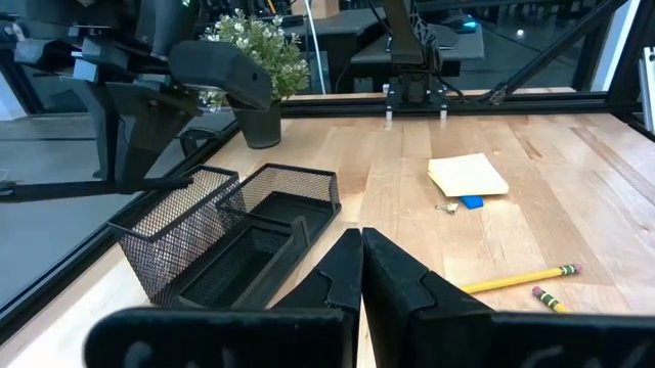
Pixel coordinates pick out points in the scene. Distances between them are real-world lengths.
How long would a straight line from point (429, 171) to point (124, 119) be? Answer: Roughly 37.5cm.
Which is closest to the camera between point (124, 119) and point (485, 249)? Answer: Point (124, 119).
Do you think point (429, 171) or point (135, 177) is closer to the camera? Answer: Point (135, 177).
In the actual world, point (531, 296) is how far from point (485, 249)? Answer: Roughly 6.3cm.
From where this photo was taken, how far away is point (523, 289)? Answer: Roughly 28.7cm.
